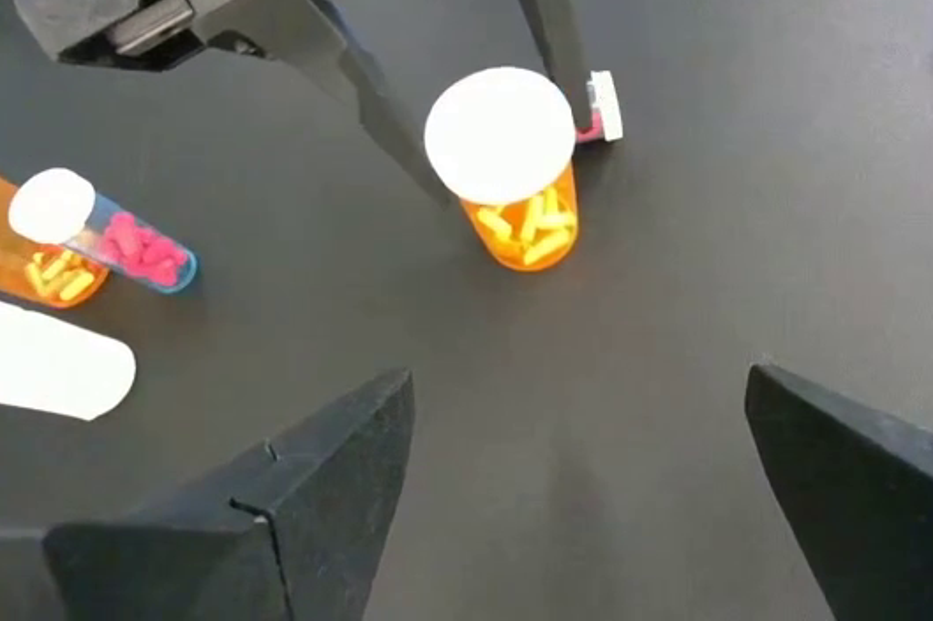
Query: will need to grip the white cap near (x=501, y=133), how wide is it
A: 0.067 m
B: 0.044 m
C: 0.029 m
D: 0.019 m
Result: B
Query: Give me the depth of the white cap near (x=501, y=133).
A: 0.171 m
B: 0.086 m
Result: A
